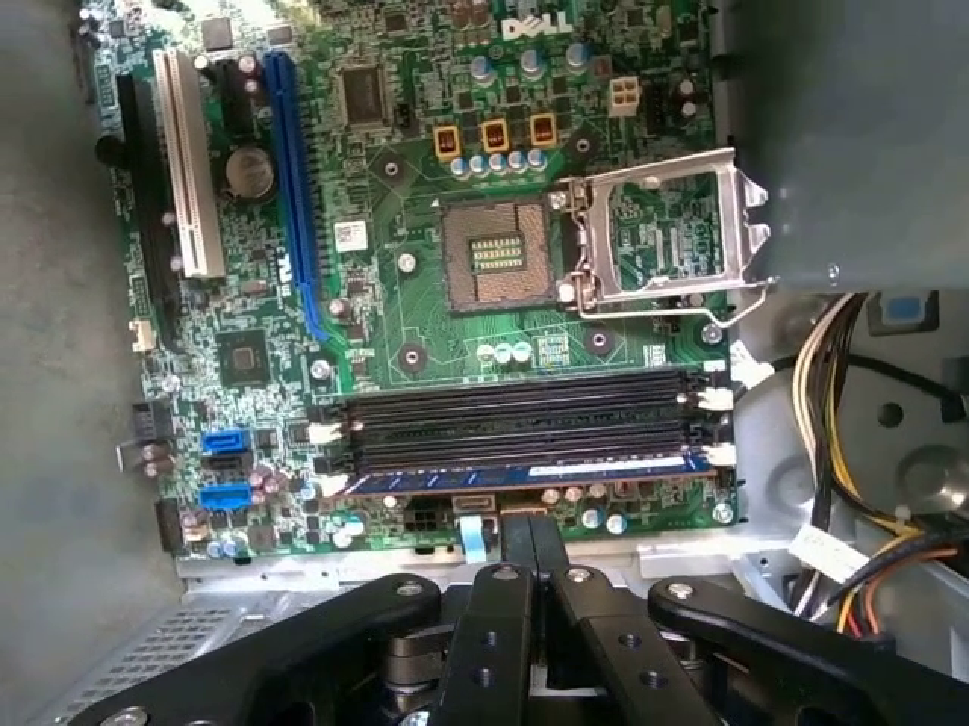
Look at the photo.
Can you estimate how wide the processor socket @ (506, 254) actually is? Roughly is fine. Spell it out.
forty-one millimetres
Taking depth into account, what's the distance between the processor socket @ (506, 254) and the motherboard @ (394, 324)? Roughly is fine. Spell it out.
fifty-three millimetres
depth from camera for the ram @ (530, 474)
Roughly is fine. Spell it out.
two hundred nineteen millimetres
